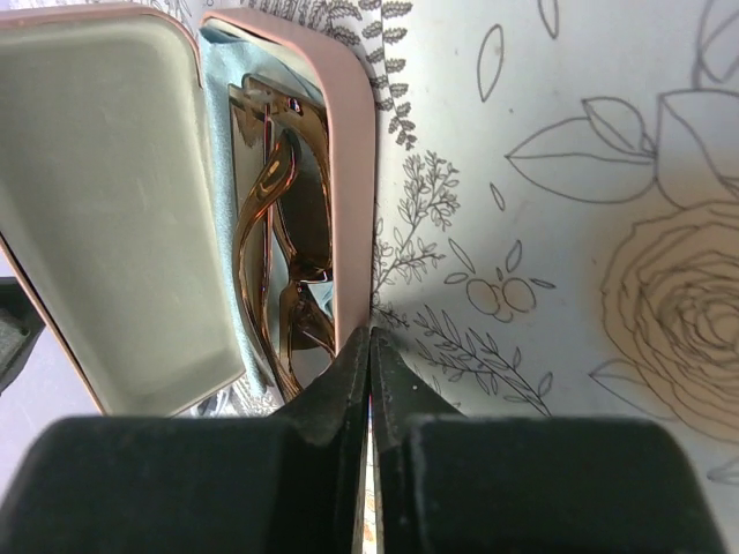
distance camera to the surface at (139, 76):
15 cm
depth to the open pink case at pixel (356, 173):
11 cm
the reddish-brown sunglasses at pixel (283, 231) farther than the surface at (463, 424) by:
12 cm
